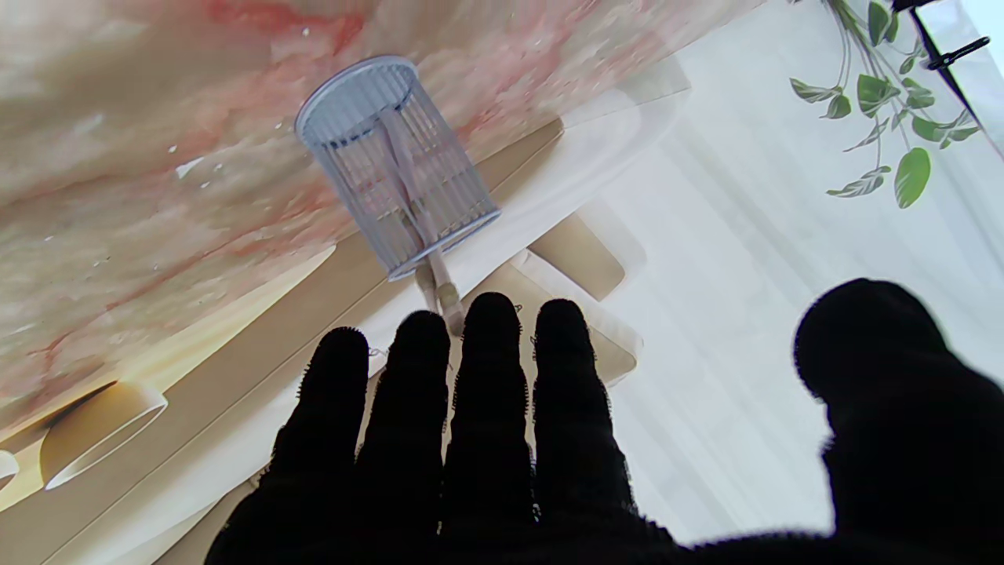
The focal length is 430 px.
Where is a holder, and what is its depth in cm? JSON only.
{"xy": [396, 165], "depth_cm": 25.7}
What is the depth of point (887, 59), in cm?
86.6
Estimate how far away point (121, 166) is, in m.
0.185
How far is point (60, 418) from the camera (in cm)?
44.9
